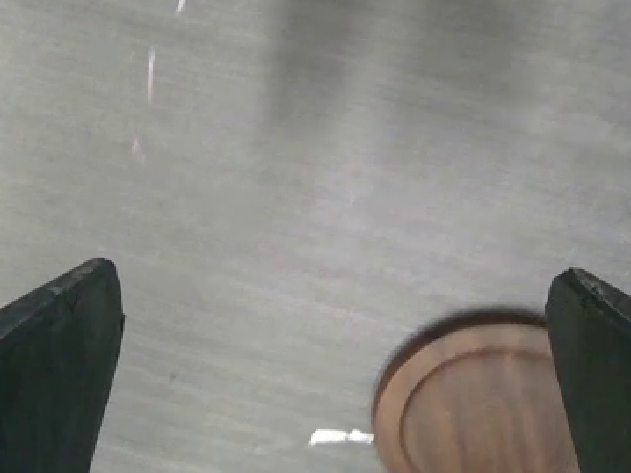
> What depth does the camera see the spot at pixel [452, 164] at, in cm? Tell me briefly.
The depth at the spot at pixel [452, 164] is 23.9 centimetres.
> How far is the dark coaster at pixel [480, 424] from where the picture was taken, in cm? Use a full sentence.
Looking through the camera, the dark coaster at pixel [480, 424] is about 27.1 centimetres away.
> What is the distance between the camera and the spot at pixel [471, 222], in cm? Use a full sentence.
In this image, the depth of the spot at pixel [471, 222] is roughly 24.6 centimetres.
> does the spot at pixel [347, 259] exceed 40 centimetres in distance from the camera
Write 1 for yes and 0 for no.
0
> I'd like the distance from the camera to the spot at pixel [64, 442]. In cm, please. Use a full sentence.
The spot at pixel [64, 442] lies at roughly 12.3 centimetres from the camera.
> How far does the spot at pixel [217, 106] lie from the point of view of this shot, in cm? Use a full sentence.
In camera coordinates, the spot at pixel [217, 106] has a depth of 24.2 centimetres.
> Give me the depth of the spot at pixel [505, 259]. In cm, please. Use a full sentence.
The range from the camera to the spot at pixel [505, 259] is 25.0 centimetres.
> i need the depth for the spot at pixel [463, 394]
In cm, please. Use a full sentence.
Seen from the camera, the spot at pixel [463, 394] lies at a depth of 26.7 centimetres.
